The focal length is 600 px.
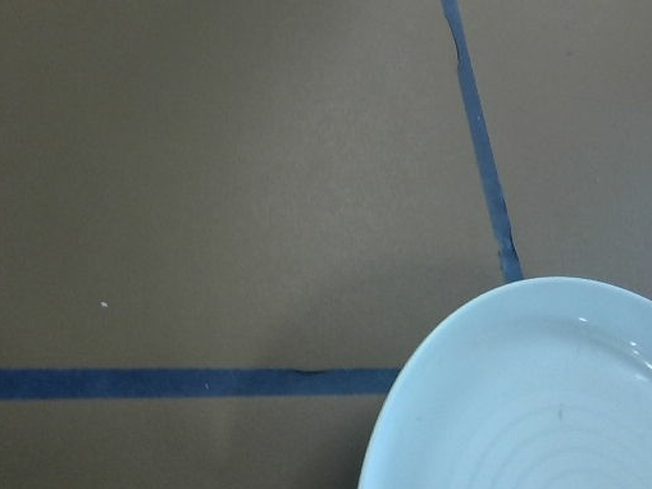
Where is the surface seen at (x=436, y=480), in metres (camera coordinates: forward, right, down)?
(0.187, 0.035, 0.074)

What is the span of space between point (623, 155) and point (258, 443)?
241mm

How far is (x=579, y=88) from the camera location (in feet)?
1.07

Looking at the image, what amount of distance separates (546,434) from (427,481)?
0.05 m

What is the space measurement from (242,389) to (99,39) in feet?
0.50

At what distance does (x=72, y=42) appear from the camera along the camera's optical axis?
0.777ft

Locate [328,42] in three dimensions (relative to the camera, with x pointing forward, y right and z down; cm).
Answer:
(28.2, 0.1, -9.5)

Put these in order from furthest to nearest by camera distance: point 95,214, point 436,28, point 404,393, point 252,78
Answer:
point 436,28 > point 252,78 > point 95,214 > point 404,393

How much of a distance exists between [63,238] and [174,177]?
0.05m

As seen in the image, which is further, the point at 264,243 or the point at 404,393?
the point at 264,243

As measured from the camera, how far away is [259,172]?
0.786 ft

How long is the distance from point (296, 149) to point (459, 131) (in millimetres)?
84

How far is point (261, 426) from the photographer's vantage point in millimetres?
198

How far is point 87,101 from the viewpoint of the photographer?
228mm

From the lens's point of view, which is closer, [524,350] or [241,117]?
[524,350]

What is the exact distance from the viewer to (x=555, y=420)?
21.1cm

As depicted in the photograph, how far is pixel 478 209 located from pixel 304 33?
0.376 ft

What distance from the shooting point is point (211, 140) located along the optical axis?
0.783ft

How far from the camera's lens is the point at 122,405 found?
7.32 inches

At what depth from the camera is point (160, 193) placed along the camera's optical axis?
22.2 cm

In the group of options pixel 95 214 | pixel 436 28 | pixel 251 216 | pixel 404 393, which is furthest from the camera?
pixel 436 28

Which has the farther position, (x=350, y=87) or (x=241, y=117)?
(x=350, y=87)

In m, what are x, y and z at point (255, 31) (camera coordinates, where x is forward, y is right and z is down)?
(0.270, -0.032, -0.097)
